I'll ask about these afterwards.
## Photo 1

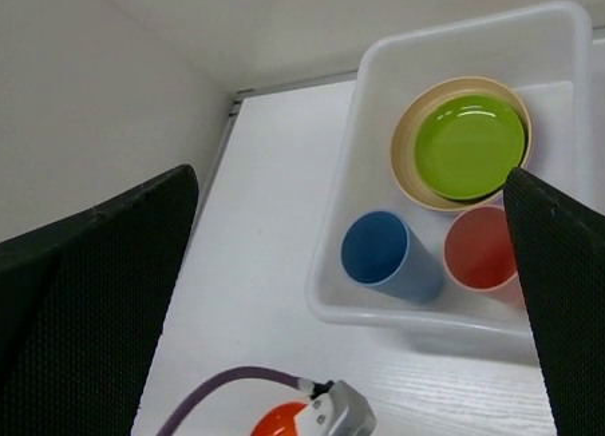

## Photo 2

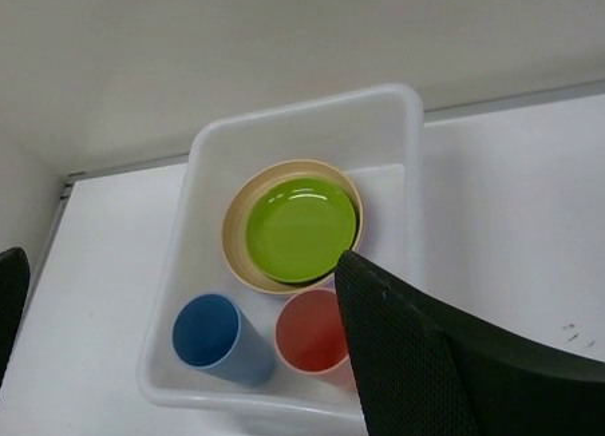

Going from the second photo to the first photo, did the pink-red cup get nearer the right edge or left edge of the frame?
Right edge
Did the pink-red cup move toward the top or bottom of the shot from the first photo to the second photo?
Bottom
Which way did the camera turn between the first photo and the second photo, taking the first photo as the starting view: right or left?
Right
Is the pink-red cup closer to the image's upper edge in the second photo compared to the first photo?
No
